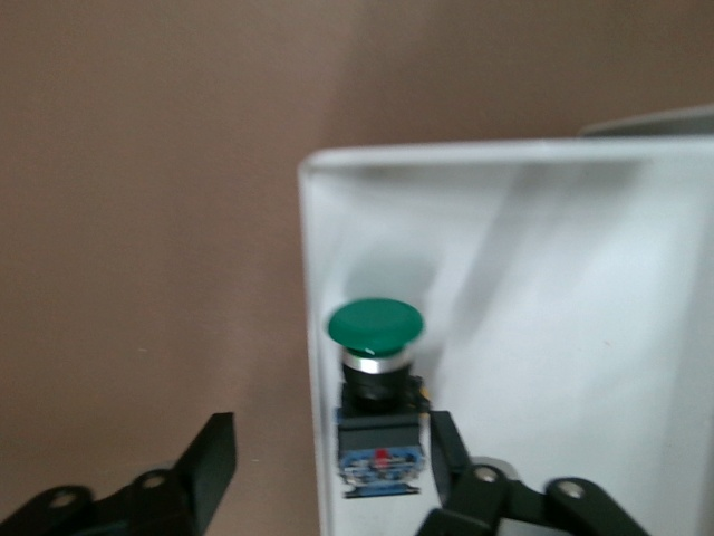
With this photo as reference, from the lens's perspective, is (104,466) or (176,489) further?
(104,466)

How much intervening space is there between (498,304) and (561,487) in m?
0.11

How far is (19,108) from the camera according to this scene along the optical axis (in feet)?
0.76

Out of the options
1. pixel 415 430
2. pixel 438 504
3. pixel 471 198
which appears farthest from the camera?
pixel 438 504

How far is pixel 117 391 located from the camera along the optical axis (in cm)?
27.7

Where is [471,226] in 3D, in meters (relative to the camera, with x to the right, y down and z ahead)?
(0.051, -0.020, 0.196)

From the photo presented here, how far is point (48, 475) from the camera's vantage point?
29.3cm

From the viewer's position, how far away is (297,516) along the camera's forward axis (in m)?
0.31

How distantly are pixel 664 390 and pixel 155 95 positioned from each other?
0.31m

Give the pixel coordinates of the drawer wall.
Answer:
(314, 335)

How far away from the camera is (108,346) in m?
0.27

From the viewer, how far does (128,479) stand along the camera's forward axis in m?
0.30

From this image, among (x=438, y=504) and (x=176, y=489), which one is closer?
(x=176, y=489)

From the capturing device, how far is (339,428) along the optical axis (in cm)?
16.4

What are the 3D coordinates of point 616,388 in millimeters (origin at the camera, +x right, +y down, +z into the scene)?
(133, 61, 222)

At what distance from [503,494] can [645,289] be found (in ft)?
0.50

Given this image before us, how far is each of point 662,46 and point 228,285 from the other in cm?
28.1

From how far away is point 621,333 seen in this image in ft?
0.70

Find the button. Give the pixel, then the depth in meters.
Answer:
(376,385), 0.161 meters
